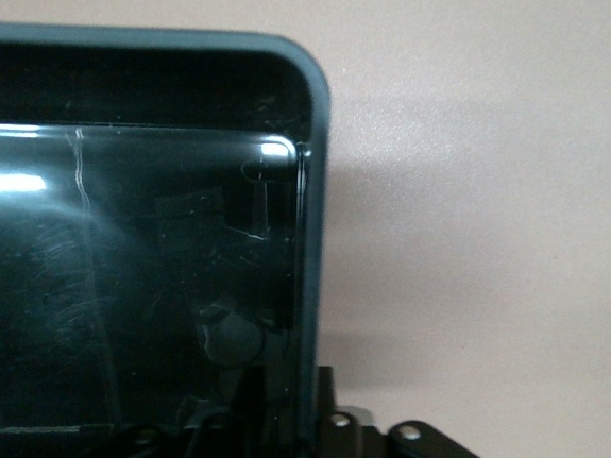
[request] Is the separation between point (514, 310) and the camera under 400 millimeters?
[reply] Yes.
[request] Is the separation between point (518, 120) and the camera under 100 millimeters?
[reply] No.
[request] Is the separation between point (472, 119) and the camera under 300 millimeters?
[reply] Yes.
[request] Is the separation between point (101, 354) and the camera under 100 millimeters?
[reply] No.
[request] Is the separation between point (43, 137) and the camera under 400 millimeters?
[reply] Yes.
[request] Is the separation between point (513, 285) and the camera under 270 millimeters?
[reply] Yes.
